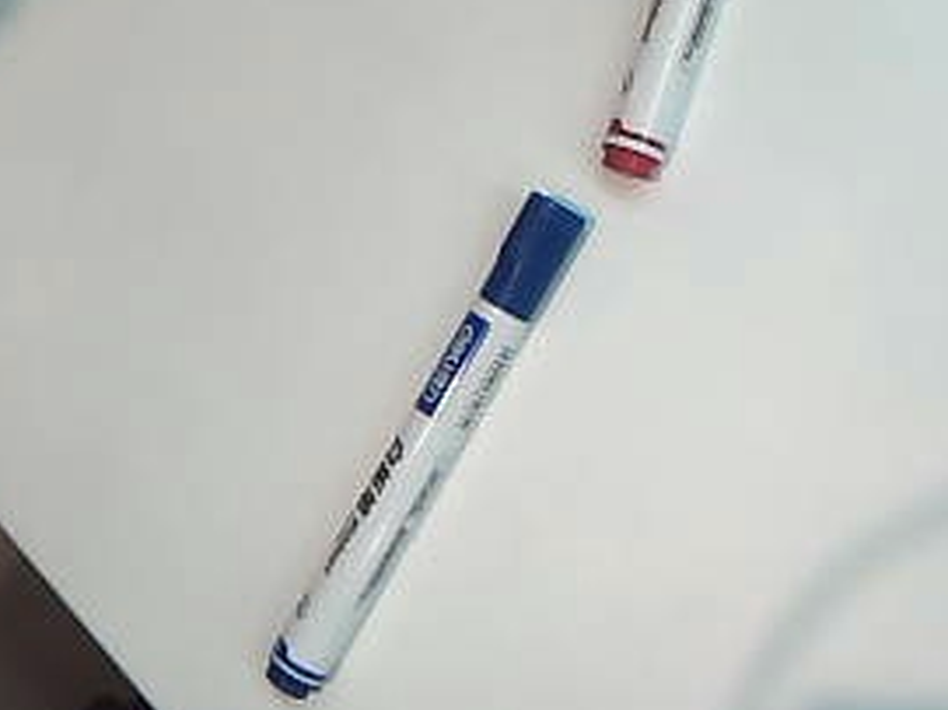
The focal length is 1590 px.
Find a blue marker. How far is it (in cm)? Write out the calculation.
Pixel: (480, 351)
Edge pixels: (287, 693), (564, 203)
Apparent span = √((564 − 287)² + (693 − 203)²) = 563 px
Physical span ≈ 14.5 cm
Distance from the camera = focal length × physical span / apparent span = 1590 × 14.5 / 563 = 41.0 cm
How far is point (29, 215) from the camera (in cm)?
47.2
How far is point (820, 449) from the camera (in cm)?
38.5
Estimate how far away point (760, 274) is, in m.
0.396
